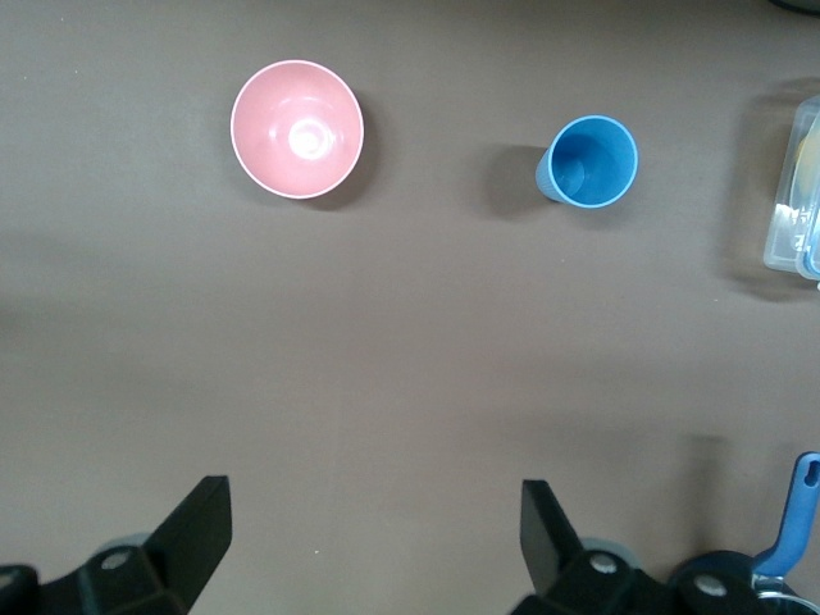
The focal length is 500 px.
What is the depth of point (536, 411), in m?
0.599
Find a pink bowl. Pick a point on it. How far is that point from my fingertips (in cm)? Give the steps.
Where the fingertips would meet: pixel (380, 490), depth: about 16.4 cm
Pink bowl: pixel (297, 124), depth: about 54.0 cm
Ahead = object depth - fingertip depth = 54.0 - 16.4 = 37.6 cm
Right of the fingertips: about -11.5 cm
Down from the fingertips: about -26.2 cm
Straight-line distance = sqrt(ahead^2 + right^2 + down^2) = sqrt(37.6^2 + (-11.5)^2 + (-26.2)^2) = 47.2 cm
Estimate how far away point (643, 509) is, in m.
0.617
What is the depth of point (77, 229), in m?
0.571
